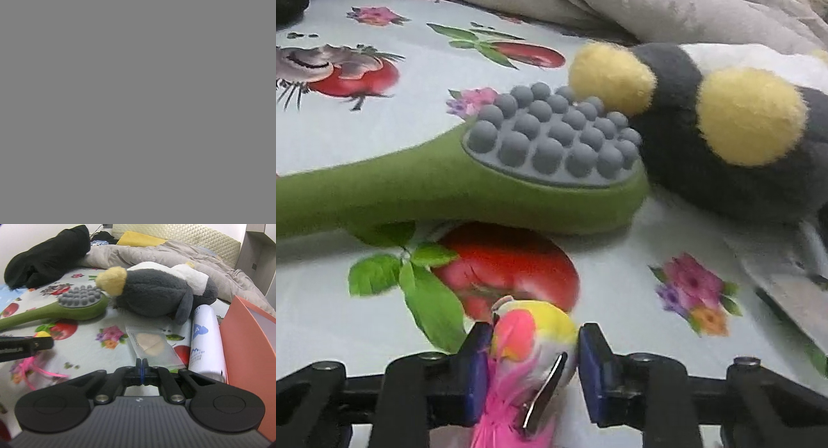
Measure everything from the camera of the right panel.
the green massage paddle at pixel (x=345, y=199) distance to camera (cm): 19
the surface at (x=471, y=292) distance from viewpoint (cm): 21
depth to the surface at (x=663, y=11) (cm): 50
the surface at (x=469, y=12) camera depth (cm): 49
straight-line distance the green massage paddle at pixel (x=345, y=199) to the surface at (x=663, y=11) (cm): 45
